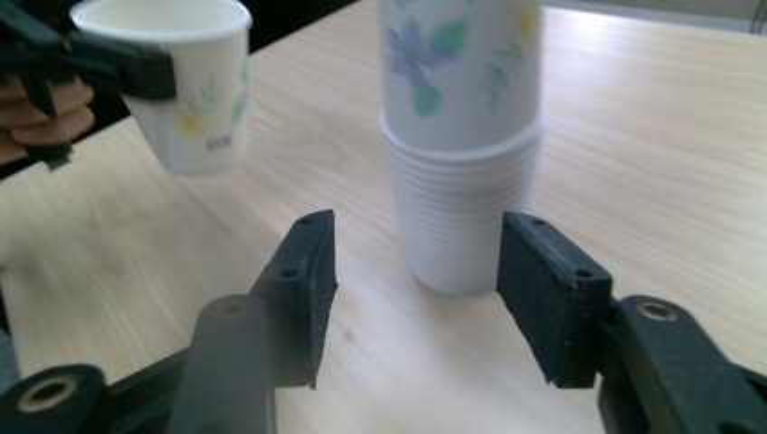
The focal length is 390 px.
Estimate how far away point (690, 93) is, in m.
0.315
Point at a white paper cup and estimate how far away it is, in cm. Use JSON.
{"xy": [458, 187], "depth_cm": 16.2}
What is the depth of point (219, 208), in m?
0.313
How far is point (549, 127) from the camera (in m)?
0.315
